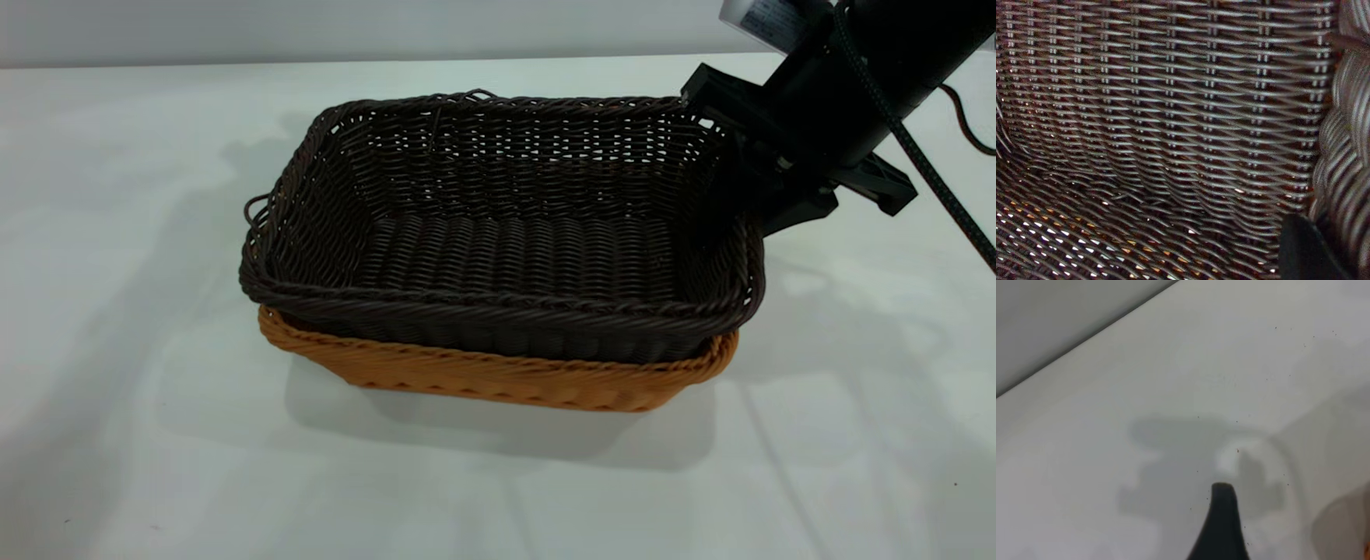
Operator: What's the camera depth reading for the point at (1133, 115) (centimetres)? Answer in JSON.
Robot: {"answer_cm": 22.3}
